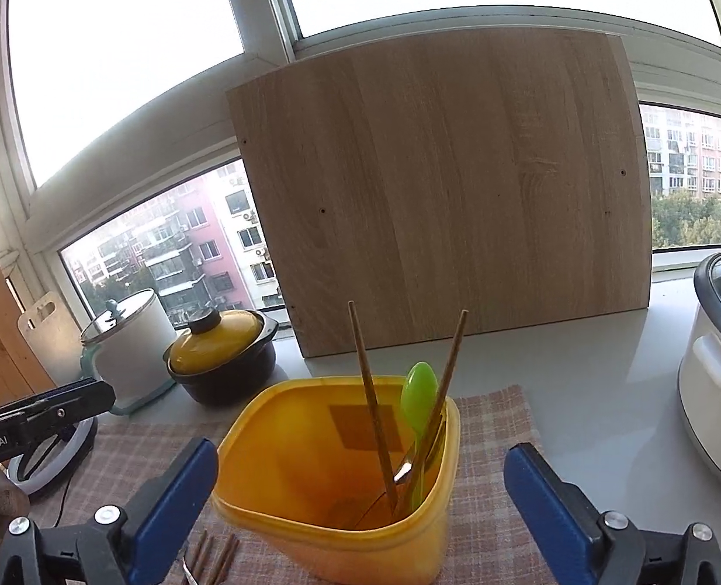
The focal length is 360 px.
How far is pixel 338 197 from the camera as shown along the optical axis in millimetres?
446

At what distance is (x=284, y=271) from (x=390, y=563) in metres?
0.399

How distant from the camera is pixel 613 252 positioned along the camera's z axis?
0.411 meters

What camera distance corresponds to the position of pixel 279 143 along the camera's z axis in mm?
429

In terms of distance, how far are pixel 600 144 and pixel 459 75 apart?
0.203m

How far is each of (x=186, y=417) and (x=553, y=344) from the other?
52.9cm

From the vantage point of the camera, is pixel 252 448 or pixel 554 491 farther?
pixel 252 448

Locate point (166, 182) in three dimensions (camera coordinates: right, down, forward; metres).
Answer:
(-0.325, -0.196, 0.526)

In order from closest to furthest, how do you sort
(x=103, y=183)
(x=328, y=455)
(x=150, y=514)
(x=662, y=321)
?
(x=150, y=514)
(x=328, y=455)
(x=662, y=321)
(x=103, y=183)

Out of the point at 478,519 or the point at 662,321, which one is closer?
the point at 478,519

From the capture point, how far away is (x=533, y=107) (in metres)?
0.368

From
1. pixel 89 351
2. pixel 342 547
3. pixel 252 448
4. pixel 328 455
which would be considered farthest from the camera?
pixel 89 351

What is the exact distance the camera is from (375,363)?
1.580ft

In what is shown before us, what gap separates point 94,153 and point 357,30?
0.489 metres

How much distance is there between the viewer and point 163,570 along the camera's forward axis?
0.057 m

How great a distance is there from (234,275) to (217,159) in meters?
0.231

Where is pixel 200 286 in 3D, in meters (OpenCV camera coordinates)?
(-0.319, -0.017, 0.671)

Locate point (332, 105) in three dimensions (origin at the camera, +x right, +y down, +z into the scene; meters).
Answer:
(-0.034, -0.234, 0.404)

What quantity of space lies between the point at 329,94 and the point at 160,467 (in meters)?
0.525

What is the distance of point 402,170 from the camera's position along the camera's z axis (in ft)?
1.389

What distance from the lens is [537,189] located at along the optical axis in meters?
0.404

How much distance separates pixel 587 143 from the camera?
1.212 feet

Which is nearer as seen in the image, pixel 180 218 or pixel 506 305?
pixel 506 305
